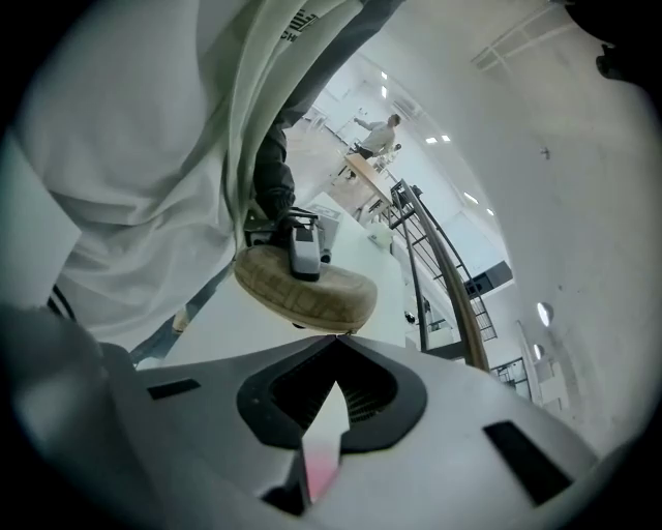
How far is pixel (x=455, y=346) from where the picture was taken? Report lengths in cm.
47.6 cm

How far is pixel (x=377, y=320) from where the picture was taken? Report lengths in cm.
53.3 cm

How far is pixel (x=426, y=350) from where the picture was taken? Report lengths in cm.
56.9 cm

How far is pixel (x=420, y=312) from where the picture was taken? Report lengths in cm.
75.6 cm

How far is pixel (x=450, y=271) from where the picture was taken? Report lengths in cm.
72.0 cm

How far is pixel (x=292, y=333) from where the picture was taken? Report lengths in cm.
32.3 cm

